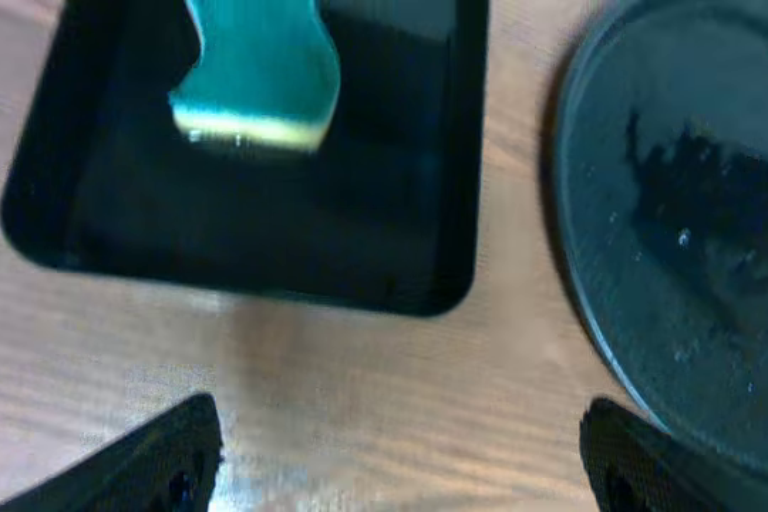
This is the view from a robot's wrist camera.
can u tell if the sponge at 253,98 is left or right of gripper Left
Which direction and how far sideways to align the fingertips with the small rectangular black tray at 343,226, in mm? Left: 30 mm
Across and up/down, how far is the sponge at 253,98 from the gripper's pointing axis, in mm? Left: 67 mm / up: 45 mm
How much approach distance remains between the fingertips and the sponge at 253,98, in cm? 15.0 cm
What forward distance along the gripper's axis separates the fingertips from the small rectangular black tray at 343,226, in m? 0.150 m
